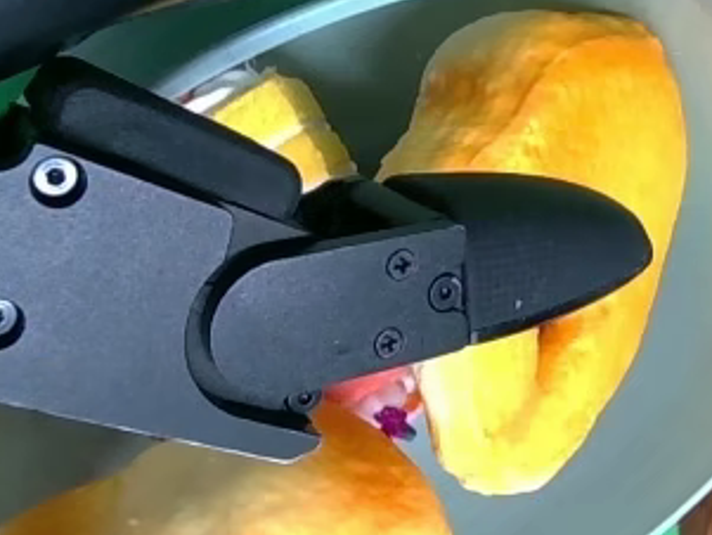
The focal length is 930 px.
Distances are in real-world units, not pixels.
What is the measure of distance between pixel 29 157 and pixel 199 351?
3.1cm

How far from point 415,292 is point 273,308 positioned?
0.02 metres

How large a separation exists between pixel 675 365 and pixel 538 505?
0.06 metres

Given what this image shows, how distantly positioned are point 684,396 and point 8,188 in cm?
24.7

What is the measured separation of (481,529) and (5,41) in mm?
269

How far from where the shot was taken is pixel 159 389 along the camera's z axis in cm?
11.4

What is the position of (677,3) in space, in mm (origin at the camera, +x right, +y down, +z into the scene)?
(76, -62, 209)

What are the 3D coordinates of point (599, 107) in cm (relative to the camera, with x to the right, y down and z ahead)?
(5.4, -3.6, 20.1)

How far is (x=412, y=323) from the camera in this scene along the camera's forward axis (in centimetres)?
12.8

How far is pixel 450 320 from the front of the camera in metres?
0.13

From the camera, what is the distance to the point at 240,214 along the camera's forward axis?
0.372 feet

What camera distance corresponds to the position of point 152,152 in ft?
0.36

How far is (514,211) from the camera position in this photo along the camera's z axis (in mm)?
135

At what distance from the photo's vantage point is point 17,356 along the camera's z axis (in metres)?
0.10

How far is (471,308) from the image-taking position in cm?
13.2

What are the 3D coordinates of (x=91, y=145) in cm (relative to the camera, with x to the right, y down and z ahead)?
(-2.9, -1.3, 10.5)

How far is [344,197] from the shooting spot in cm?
12.9
